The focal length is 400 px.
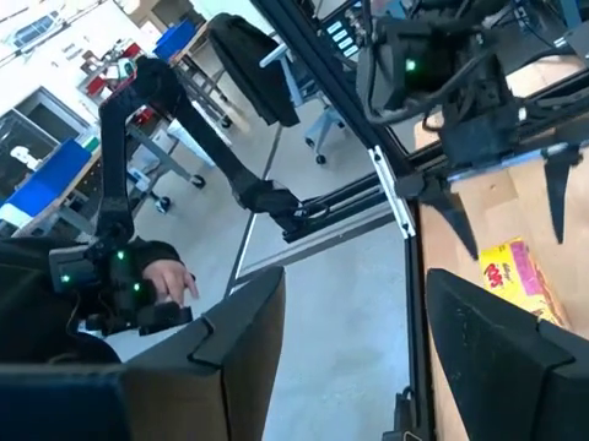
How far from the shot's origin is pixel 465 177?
373 mm

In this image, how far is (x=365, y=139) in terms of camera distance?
617 millimetres

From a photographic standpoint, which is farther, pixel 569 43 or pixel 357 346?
pixel 357 346

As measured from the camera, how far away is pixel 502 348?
6.8 cm

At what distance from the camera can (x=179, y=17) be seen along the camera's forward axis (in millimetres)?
5307

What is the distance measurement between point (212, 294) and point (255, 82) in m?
1.409

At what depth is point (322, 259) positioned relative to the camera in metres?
2.178

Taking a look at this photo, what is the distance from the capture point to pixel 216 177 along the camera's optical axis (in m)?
4.338

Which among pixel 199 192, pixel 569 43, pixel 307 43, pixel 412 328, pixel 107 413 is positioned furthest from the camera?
pixel 199 192

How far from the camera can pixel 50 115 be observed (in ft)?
16.070

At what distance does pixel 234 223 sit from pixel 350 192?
257.1 centimetres

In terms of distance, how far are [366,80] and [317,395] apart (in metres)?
1.514

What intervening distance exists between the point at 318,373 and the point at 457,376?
171.2cm

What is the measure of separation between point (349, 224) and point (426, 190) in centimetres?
185.2

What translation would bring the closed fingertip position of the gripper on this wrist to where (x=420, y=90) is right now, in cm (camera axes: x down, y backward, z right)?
(-12.9, -22.4, 8.9)

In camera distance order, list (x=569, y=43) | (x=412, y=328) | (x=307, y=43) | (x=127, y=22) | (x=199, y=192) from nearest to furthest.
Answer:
1. (x=412, y=328)
2. (x=307, y=43)
3. (x=569, y=43)
4. (x=199, y=192)
5. (x=127, y=22)

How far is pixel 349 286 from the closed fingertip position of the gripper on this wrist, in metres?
1.829

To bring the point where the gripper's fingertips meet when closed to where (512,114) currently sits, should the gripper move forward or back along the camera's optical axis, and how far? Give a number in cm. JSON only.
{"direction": "forward", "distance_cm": 20.9}

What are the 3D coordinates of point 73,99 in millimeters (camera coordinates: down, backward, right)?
(-1470, -5005, -2681)

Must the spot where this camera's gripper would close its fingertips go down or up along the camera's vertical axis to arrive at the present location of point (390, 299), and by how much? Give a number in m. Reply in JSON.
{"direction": "down", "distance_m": 0.317}

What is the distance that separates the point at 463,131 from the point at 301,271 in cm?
193.5

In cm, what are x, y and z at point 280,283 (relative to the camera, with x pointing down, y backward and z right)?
(1.5, -9.6, -0.3)

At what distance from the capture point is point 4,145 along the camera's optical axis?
4.577m

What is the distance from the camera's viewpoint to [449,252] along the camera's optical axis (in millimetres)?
535

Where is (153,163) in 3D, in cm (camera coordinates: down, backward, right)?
(-60.1, -429.2, -146.6)

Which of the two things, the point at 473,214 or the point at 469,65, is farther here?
the point at 473,214
